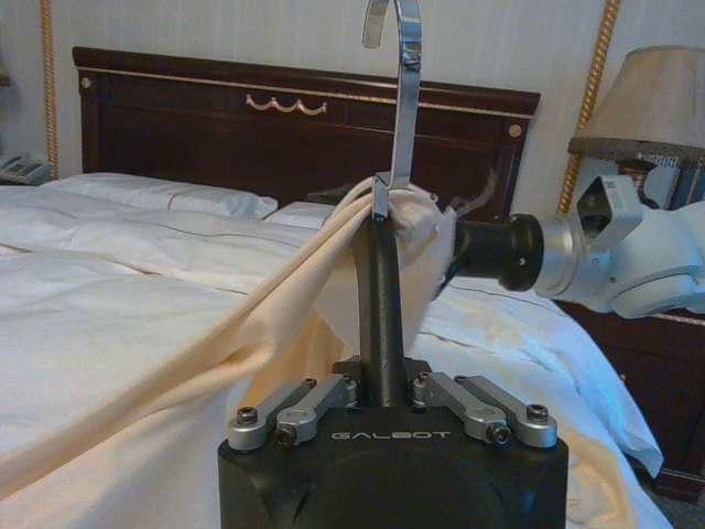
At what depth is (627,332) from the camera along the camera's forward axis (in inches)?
51.84

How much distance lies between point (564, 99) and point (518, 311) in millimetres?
1201

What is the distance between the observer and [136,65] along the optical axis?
6.017 ft

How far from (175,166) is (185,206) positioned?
49.7 cm

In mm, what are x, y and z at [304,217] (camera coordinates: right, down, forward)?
(-166, -172, 1426)

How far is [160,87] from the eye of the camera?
1.85 meters

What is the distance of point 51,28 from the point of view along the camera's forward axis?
1942 mm

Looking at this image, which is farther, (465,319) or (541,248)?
(465,319)

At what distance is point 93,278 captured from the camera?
2.481 feet

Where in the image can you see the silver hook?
(402,78)

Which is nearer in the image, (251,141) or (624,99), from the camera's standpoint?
(624,99)

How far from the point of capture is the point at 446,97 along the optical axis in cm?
166.0

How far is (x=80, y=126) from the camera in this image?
2.02m

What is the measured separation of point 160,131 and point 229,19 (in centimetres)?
56.1

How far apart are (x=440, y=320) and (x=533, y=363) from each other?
0.550 feet

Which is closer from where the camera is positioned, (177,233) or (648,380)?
(177,233)

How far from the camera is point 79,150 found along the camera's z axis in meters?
2.05

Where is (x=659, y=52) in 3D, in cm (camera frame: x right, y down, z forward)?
(91.6, -65.7, 130.2)
